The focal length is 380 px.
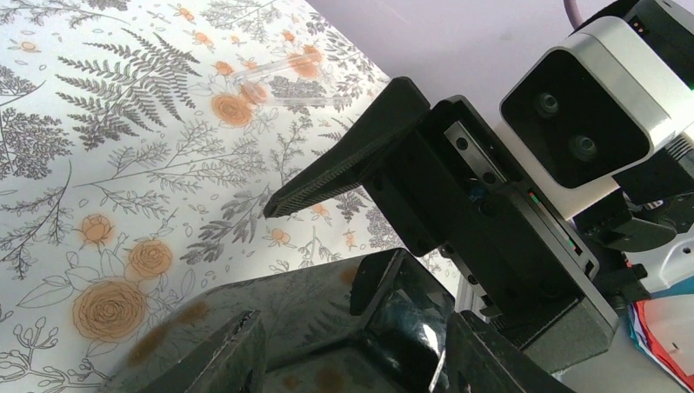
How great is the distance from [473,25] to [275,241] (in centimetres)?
46.9

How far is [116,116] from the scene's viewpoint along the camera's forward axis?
0.989 ft

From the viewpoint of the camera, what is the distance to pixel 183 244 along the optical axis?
0.920 feet

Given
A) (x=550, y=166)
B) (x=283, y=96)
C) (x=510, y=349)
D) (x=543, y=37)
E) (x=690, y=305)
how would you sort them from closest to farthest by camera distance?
(x=510, y=349) < (x=550, y=166) < (x=283, y=96) < (x=543, y=37) < (x=690, y=305)

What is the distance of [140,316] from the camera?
0.240 metres

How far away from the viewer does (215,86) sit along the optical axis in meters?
0.380

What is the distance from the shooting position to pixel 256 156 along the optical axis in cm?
36.5

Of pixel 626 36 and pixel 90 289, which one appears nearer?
pixel 626 36

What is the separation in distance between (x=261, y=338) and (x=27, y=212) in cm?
23.0

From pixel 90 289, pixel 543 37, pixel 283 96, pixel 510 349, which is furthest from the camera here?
pixel 543 37

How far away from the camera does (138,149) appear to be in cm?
29.9

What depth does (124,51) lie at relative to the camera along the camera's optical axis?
33.9 cm

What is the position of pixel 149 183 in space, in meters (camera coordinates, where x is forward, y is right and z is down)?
(0.289, -0.152, -0.010)

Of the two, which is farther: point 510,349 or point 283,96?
point 283,96

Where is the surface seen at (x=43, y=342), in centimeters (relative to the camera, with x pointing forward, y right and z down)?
(20.8, -16.8, 8.1)

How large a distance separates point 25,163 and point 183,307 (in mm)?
142

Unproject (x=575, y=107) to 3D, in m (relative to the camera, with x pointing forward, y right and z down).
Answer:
(0.119, 0.074, -0.029)

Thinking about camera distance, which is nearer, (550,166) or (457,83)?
(550,166)

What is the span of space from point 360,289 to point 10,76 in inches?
12.43

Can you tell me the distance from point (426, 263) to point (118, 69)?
1.173 feet

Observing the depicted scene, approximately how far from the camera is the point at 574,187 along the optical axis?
0.135m

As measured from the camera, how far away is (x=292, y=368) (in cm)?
10.0

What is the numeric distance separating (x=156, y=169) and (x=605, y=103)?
0.969ft
